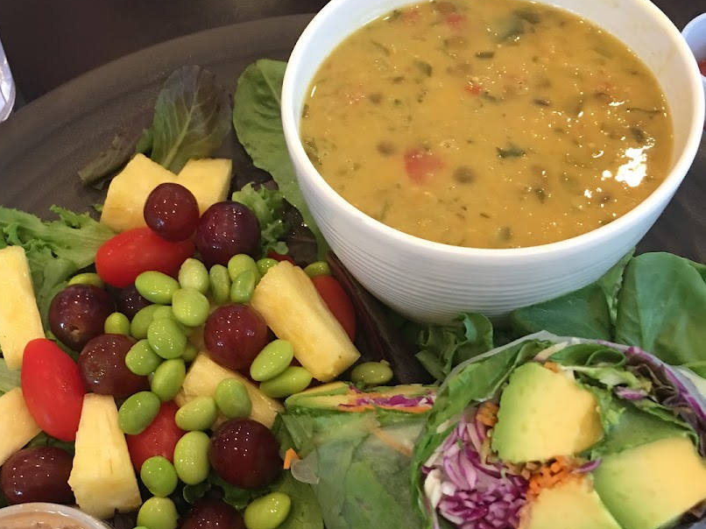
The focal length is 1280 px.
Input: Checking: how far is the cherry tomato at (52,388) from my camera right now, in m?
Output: 0.378 m
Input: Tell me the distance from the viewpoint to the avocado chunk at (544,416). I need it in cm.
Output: 30.5 cm
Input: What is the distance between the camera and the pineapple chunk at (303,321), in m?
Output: 0.384 m
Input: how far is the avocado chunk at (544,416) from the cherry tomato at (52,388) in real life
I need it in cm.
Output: 15.1 cm
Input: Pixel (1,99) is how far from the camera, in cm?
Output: 49.3 cm
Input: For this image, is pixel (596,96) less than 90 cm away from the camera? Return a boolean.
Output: True
